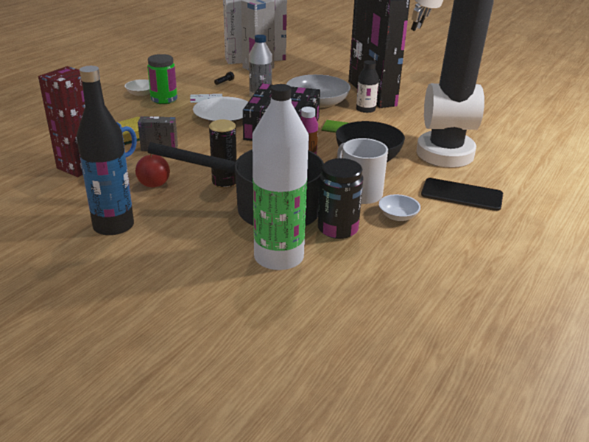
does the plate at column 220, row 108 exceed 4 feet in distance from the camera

yes

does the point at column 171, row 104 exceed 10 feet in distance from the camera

no

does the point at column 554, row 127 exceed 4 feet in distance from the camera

yes

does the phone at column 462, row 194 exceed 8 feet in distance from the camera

no

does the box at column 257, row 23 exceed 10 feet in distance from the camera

no

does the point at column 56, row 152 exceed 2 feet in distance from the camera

yes

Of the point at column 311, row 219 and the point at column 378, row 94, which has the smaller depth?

the point at column 311, row 219

